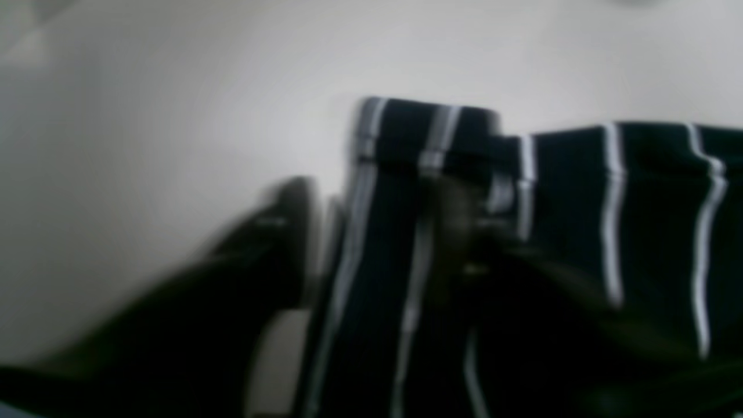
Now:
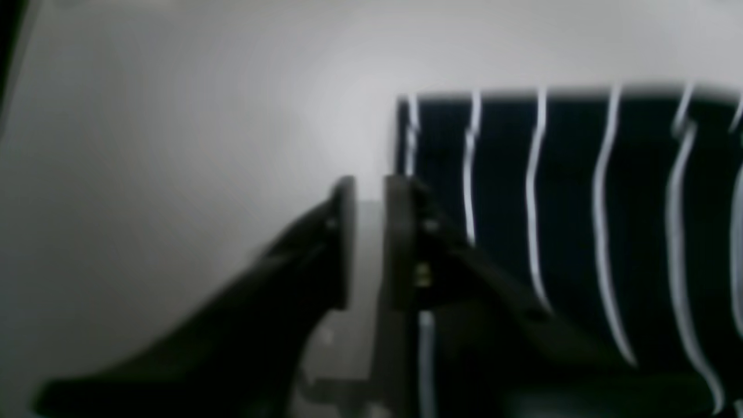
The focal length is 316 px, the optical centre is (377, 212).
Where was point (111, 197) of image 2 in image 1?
out of view
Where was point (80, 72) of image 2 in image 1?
out of view
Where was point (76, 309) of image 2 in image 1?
out of view
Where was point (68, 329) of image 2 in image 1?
out of view
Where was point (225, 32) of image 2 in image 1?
[90, 73]
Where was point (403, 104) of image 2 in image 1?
moved
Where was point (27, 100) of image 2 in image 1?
out of view
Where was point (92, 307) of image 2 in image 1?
out of view
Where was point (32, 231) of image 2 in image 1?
out of view
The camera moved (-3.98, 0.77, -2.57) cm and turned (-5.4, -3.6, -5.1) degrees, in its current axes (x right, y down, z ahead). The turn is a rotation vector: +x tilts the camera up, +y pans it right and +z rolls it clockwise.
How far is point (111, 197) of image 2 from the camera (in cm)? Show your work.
Match in image 1: out of view, so can't triangulate
Depth by eye ≈ 20.3 cm
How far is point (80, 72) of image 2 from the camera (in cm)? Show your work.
Match in image 1: out of view, so can't triangulate
Depth by eye ≈ 21.4 cm
